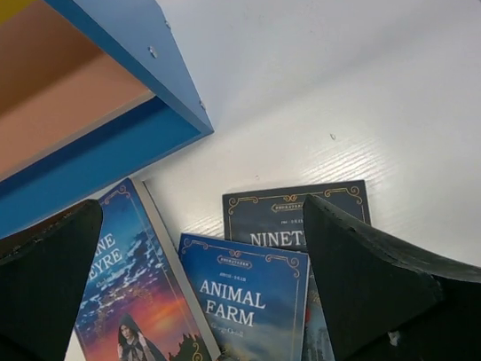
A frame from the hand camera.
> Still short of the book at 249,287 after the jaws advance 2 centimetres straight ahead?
Yep.
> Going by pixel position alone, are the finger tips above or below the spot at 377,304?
The finger tips appear above the spot at 377,304 in the photo.
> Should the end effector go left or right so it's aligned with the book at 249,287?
Right, as far as I can tell.
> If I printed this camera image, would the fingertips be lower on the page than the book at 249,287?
Nope.
